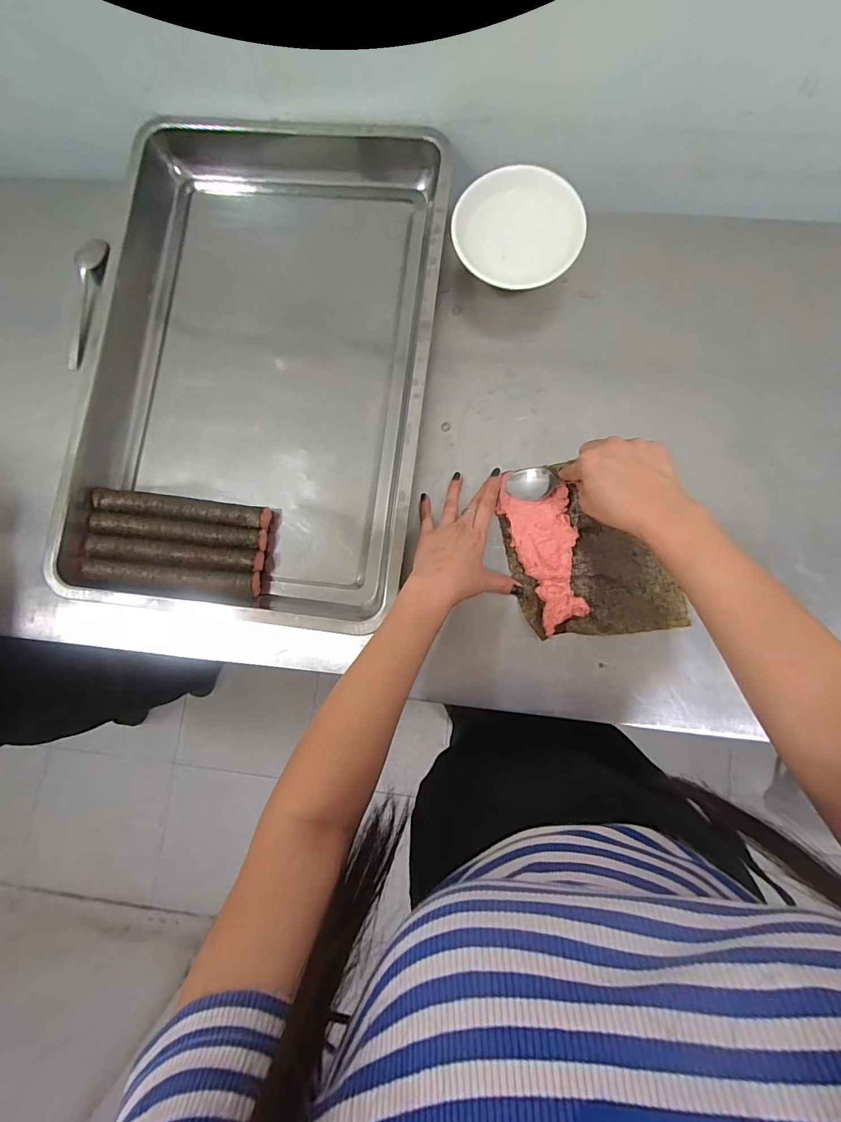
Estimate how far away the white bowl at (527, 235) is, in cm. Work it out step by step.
Edge pixels: (450, 228), (587, 228)
Physical size ≈ 15.7 cm
Apparent size = 587 − 450 = 137 px
Focal length ≈ 430 px
Depth = focal length × physical size / apparent size = 430 × 15.7 / 137 = 49.3 cm
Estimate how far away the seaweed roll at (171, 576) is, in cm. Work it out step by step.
Edge pixels: (79, 571), (261, 585)
Physical size ≈ 21.0 cm
Apparent size = √((261 − 79)² + (585 − 571)²) = 183 px
Depth = focal length × physical size / apparent size = 430 × 21.0 / 183 = 49.3 cm
